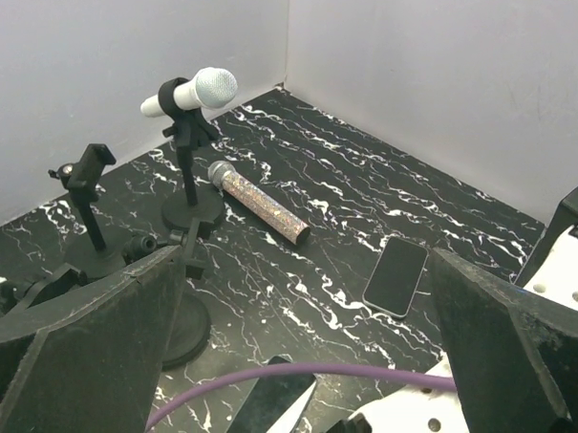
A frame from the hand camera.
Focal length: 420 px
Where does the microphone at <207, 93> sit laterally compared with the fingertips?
left: 119 mm
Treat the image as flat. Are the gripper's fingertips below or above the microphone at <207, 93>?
below
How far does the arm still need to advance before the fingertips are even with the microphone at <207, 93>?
324 mm
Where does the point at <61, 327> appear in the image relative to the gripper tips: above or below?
below
